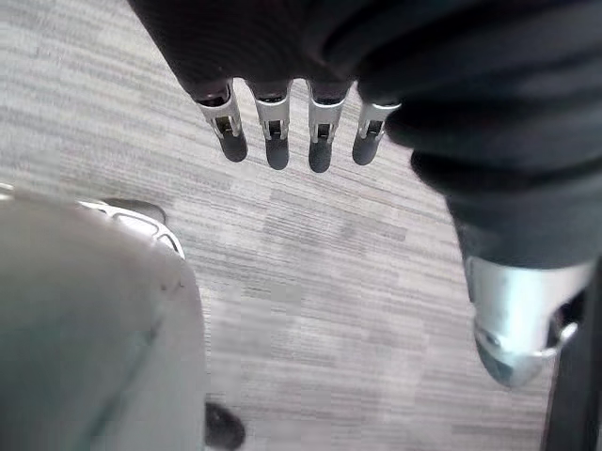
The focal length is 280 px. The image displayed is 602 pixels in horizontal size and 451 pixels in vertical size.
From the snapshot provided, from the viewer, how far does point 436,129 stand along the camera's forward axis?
2.45 inches

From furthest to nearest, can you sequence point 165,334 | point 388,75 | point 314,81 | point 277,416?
1. point 277,416
2. point 165,334
3. point 314,81
4. point 388,75

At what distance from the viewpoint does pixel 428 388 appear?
73.2 cm

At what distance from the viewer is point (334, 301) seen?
25.76 inches

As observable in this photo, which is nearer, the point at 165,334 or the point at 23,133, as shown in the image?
the point at 165,334

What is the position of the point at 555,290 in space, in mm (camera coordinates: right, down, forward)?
(65, 15, 75)

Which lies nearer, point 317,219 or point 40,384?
point 40,384

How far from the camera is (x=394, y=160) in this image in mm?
722

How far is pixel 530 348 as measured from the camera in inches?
3.47

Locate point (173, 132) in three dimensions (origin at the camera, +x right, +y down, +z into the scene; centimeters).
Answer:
(-25.6, -19.0, 54.1)

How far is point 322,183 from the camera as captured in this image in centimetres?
65.3

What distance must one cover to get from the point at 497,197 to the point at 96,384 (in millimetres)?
156

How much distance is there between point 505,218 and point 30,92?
2.227ft

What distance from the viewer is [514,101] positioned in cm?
5.0

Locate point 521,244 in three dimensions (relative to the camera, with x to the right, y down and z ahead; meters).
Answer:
(0.051, 0.003, 0.069)

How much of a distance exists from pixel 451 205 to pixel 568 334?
2.32 inches

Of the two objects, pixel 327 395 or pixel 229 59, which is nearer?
pixel 229 59

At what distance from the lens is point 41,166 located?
466mm

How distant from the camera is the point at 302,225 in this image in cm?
63.2

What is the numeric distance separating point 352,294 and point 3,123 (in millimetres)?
706

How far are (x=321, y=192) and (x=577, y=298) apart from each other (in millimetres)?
585

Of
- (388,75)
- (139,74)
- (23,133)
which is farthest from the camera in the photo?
(139,74)

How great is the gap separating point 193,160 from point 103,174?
5.86 inches
